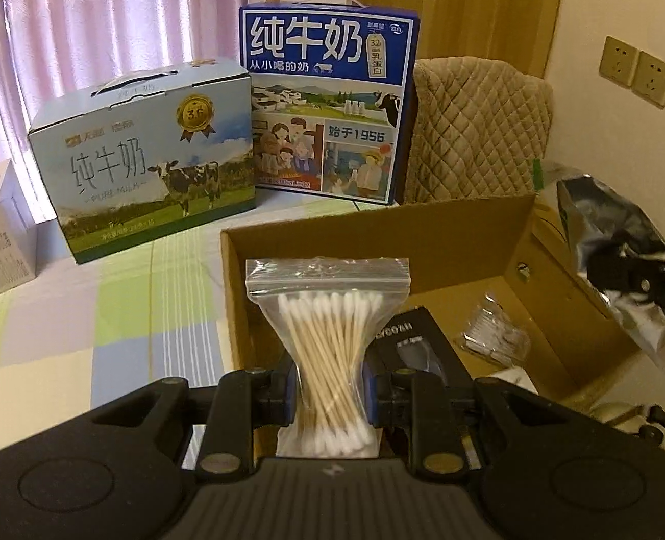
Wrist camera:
1. Please determine whether pixel <220, 364> is closer to the camera than pixel <490, 144>.
yes
2. Give me the range from the camera to pixel <330, 466>. Answer in a sentence.
Along the camera's viewing axis, pixel <330, 466> is 61 mm out.
3. What's the depth of pixel <87, 270> in this frame? Answer in a sentence.
Relative to the camera, pixel <87, 270> sits at a depth of 433 mm.
4. What's the distance from my viewpoint to pixel <257, 101>? Answer in a sentence.
Looking through the camera, pixel <257, 101> is about 482 mm away.
5. Of pixel <639, 216> and pixel <203, 47>, which sits deeper in the scene? Answer in a sentence.
Ranking pixel <639, 216> and pixel <203, 47> by depth, the farther comes out as pixel <203, 47>.
